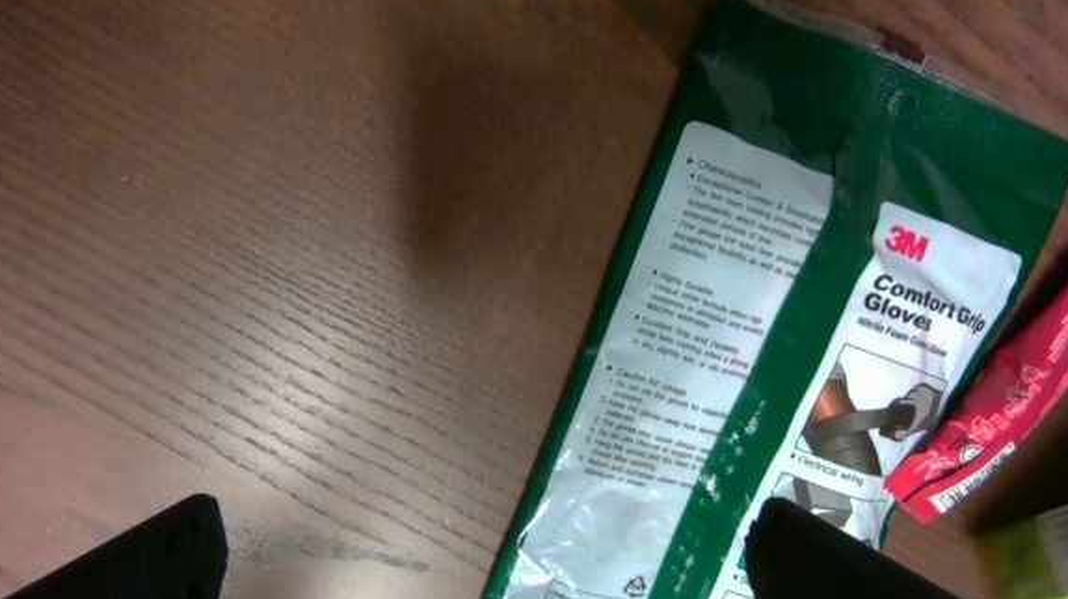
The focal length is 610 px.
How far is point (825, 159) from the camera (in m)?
0.186
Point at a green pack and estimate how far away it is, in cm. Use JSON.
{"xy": [853, 188], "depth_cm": 18.8}
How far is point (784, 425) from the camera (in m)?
0.200
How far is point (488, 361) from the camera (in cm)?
20.4
